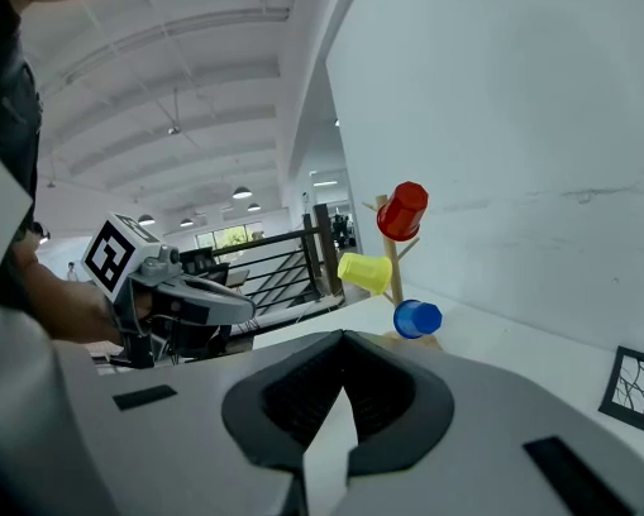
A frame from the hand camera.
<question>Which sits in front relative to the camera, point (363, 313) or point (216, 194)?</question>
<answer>point (363, 313)</answer>
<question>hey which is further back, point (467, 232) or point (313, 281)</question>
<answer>point (313, 281)</answer>
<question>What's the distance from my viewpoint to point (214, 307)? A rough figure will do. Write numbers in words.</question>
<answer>eighteen centimetres</answer>
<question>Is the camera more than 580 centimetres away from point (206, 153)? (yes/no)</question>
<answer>no</answer>
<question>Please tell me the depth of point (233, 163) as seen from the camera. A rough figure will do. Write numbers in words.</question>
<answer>four hundred forty-seven centimetres</answer>
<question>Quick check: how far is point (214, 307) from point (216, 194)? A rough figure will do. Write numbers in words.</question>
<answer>five hundred thirty-six centimetres</answer>
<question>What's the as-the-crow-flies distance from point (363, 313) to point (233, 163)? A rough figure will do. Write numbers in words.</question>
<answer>five hundred twenty-seven centimetres</answer>
